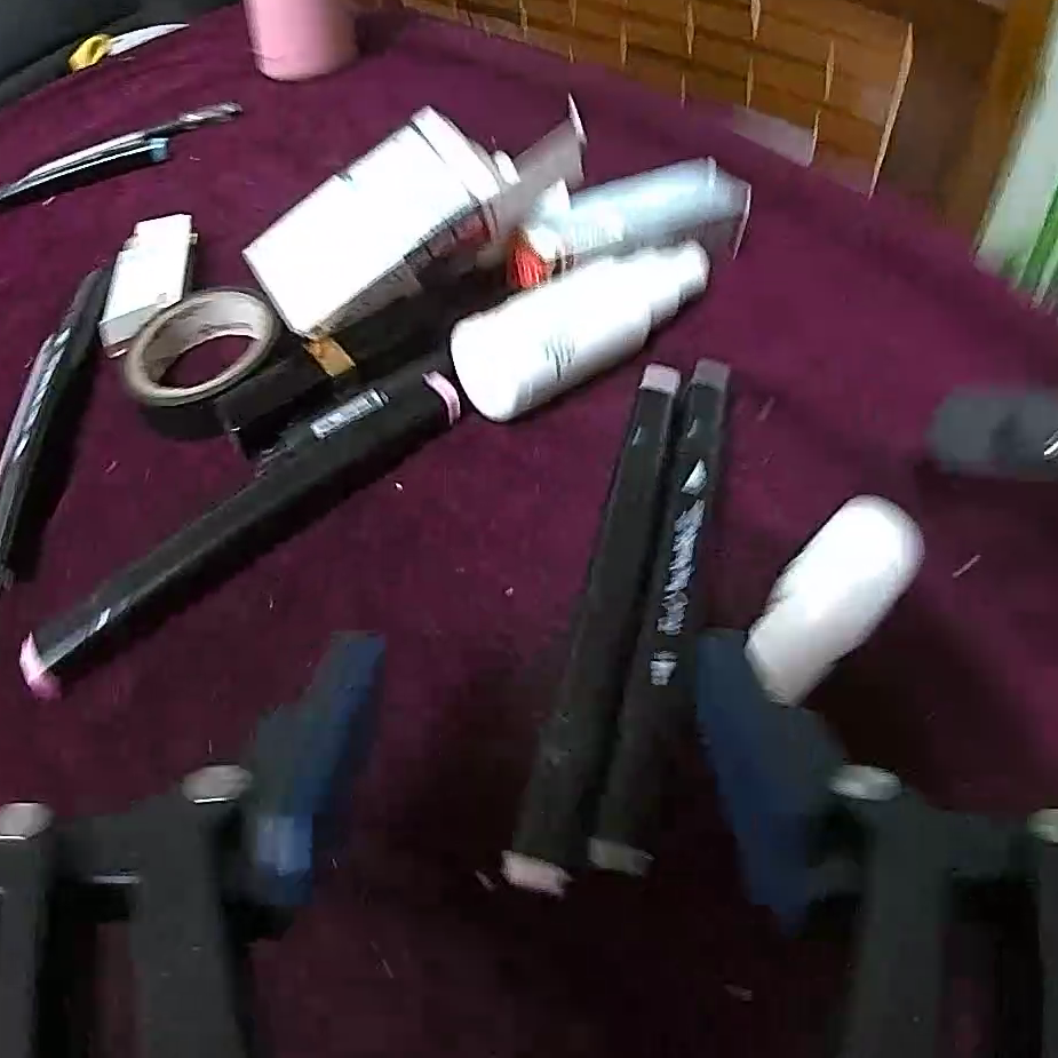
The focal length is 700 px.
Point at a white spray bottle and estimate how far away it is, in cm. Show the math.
Position in the image: (579, 333)
Opposite edges: (560, 273), (608, 368)
Size in the image = sqrt((608 - 560)^2 + (368 - 273)^2) = 106 px
Real size ≈ 3.3 cm
Depth = focal length * real size / size in the image = 700 * 3.3 / 106 = 21.8 cm
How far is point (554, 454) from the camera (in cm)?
20.6
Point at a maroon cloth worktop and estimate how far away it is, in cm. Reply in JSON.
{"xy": [933, 339], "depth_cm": 24.3}
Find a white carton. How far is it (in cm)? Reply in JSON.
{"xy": [373, 224], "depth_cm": 19.6}
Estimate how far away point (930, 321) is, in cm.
24.9
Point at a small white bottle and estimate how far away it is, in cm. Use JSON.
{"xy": [836, 602], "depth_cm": 16.0}
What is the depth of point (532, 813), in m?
0.132
